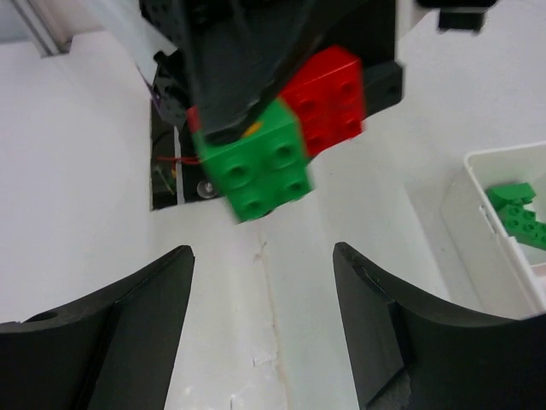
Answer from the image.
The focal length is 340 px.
Prompt: Using clock directions with 12 straight ahead, is the tray @ 483,236 nearer 9 o'clock or 3 o'clock for someone in front of the camera facing it?
A: 3 o'clock
B: 9 o'clock
Response: B

Prompt: Bucketing x into two bins where bin 0 is the left half, which does the part of the tray @ 483,236 fall in, column 1 or column 0?
A: column 1
B: column 0
Response: A

Prompt: If you convert top-origin pixel y to y-up coordinates using y' = height - y, which has the larger y', the red brick @ 328,95 or the green brick @ 257,166?
A: the red brick
B: the green brick
Response: A

